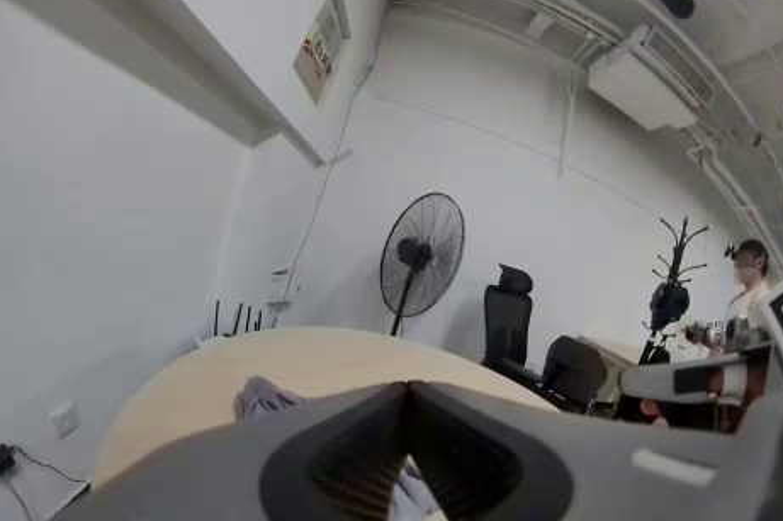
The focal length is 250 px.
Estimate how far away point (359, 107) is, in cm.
173.4
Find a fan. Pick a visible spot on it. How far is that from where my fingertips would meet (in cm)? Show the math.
Where the fingertips would meet: pixel (416, 375), depth ≈ 11.0 cm
Fan: pixel (422, 252), depth ≈ 149.2 cm
Ahead = object depth - fingertip depth = 149.2 - 11.0 = 138.2 cm
Right of the fingertips ≈ 12.8 cm
Down from the fingertips ≈ -9.2 cm
Distance = √(ahead² + right² + down²) = √(138.2² + 12.8² + (-9.2)²) = 139.1 cm
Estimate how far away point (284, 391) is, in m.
0.395
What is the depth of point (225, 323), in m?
1.093
